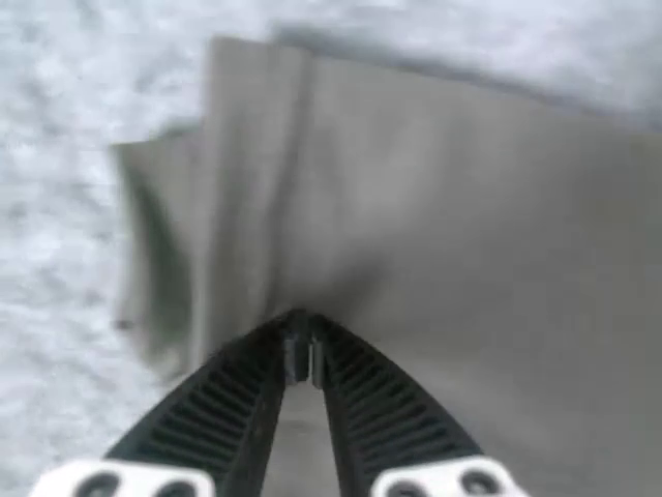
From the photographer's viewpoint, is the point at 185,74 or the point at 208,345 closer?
the point at 185,74

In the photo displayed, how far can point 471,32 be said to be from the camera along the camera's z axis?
109mm

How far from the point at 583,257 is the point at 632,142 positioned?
1.22 inches

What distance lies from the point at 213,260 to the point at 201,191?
0.019m

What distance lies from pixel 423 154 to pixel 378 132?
12 mm

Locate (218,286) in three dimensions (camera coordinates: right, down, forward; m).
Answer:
(-0.033, 0.010, 0.127)

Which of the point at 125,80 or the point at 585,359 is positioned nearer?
the point at 125,80

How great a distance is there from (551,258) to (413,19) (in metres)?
0.070

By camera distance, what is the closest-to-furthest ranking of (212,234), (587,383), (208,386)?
(208,386) < (212,234) < (587,383)

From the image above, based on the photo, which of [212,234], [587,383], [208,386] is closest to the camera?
[208,386]

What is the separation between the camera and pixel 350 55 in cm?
11.0

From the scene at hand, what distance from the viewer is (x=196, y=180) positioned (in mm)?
119

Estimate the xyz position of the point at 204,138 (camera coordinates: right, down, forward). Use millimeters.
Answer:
(-33, -27, 114)

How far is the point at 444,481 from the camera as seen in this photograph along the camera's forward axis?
73mm

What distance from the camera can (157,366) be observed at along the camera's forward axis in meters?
0.150

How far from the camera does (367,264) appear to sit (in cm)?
12.4

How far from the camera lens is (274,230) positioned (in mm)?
122

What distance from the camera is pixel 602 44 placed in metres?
0.110

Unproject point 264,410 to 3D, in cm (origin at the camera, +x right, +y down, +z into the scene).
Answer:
(-1.6, 3.4, 9.7)

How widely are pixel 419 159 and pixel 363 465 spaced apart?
0.068 metres

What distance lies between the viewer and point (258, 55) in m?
0.109

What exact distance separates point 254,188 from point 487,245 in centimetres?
6.2

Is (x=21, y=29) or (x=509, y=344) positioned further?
(x=509, y=344)
